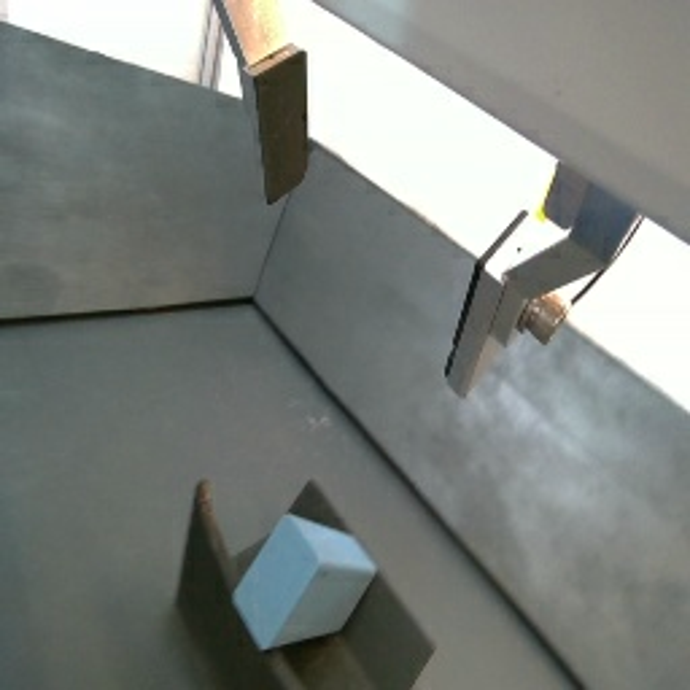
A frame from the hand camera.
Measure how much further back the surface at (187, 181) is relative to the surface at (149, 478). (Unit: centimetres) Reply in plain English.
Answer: That's about 18.1 cm.
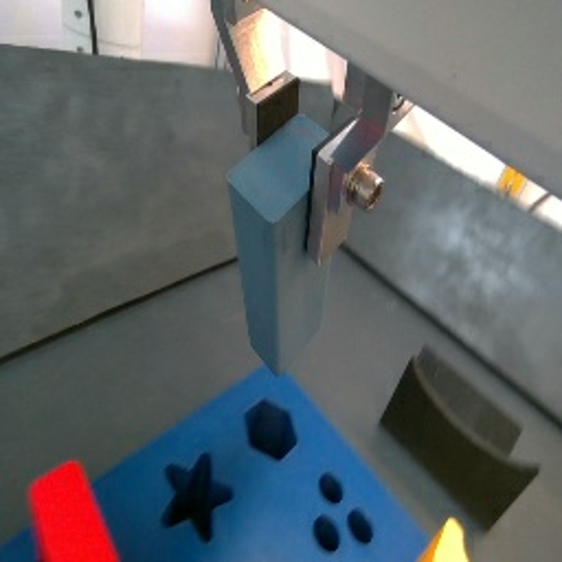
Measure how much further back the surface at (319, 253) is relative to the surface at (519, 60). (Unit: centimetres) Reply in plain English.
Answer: That's about 7.7 cm.
